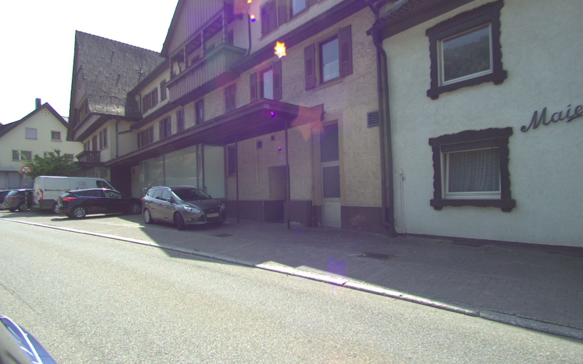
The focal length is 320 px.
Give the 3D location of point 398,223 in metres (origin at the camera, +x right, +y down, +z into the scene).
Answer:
(2.83, 1.07, 8.62)

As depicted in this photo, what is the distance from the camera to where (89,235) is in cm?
1055

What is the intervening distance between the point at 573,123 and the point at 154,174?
70.5 feet

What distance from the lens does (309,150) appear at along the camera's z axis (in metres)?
11.0

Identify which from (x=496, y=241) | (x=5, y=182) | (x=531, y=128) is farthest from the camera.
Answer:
(x=5, y=182)

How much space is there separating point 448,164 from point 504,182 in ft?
4.44

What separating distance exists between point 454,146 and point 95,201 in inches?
634

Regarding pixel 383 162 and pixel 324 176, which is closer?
pixel 383 162

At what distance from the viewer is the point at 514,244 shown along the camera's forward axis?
22.2ft

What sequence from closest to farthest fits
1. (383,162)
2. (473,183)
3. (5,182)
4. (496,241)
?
1. (496,241)
2. (473,183)
3. (383,162)
4. (5,182)

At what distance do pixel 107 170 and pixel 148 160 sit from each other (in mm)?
6885

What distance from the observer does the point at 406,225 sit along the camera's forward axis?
842cm

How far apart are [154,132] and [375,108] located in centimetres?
1795

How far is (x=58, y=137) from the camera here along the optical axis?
42218mm

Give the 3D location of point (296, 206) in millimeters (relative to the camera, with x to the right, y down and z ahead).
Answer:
(177, 818, 11120)

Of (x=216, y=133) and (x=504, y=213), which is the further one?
(x=216, y=133)

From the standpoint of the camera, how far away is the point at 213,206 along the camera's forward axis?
11.2 meters

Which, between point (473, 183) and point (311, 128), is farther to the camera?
point (311, 128)

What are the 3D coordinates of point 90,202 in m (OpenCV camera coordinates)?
(-10.06, 1.02, 15.90)

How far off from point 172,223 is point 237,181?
3747 millimetres

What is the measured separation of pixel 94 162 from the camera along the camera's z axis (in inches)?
1050

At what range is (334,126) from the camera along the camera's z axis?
1049 centimetres

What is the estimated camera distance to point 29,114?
3858 centimetres
